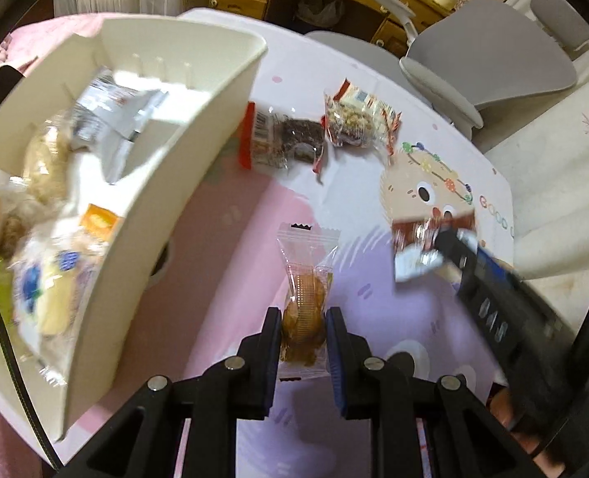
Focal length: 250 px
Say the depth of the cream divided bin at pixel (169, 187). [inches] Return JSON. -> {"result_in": 5.5}
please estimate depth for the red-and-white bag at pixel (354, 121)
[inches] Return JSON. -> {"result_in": 8.8}
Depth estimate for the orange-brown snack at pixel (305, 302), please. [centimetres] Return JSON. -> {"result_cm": 10.5}
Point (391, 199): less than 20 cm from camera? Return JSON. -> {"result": false}
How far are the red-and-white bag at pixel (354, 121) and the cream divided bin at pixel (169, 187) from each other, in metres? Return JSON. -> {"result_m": 0.177}
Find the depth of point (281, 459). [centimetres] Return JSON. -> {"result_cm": 15.3}
